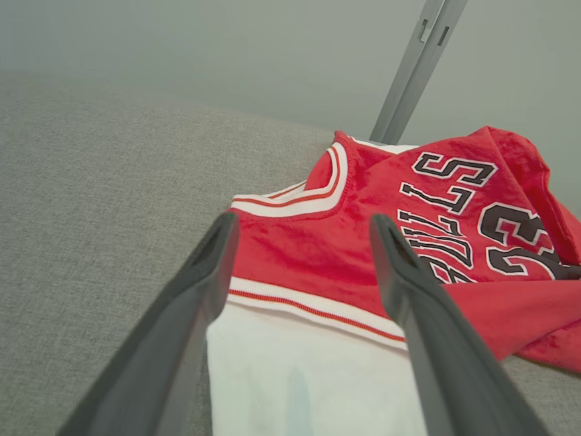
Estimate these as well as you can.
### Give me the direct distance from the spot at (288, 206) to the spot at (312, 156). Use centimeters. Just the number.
12.7

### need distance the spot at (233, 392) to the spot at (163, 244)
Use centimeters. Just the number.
10.5

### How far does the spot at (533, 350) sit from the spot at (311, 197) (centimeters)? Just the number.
17.9

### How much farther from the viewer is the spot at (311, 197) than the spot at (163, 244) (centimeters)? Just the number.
3.4

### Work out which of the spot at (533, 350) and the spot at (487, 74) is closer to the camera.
spot at (533, 350)

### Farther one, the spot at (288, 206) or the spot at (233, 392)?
spot at (288, 206)

